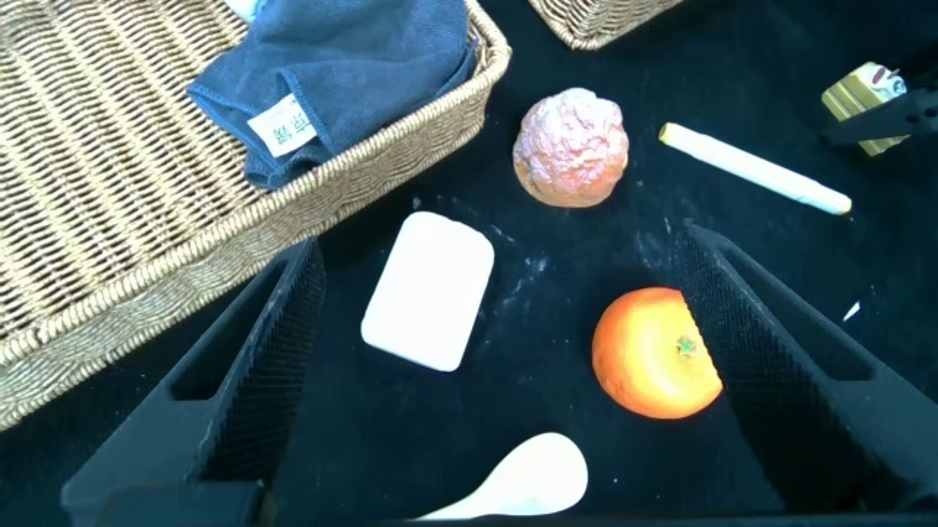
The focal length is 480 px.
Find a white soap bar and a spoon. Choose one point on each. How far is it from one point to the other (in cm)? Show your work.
White soap bar: at (425, 302), depth ≈ 26.9 cm
Spoon: at (535, 483), depth ≈ 26.2 cm
Gap across the image ≈ 11.8 cm
Depth gap = 26.9 − 26.2 = 0.7 cm
Distance = √(gap across the image² + depth gap²) = √(11.8² + 0.7²) = 11.8 cm
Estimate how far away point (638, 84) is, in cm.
37.0
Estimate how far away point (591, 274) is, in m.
0.31
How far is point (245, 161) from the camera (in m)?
0.28
